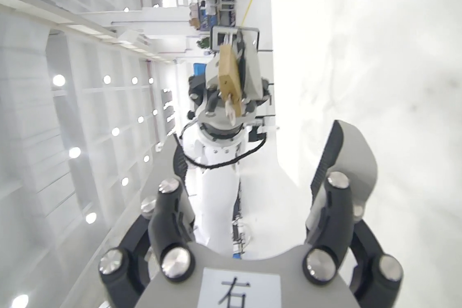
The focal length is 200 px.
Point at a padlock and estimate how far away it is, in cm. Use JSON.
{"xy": [228, 73], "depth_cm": 13.5}
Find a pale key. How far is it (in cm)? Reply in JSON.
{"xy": [231, 110], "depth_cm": 15.0}
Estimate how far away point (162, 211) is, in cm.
7.4
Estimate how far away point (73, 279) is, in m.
2.765
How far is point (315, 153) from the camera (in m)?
0.383
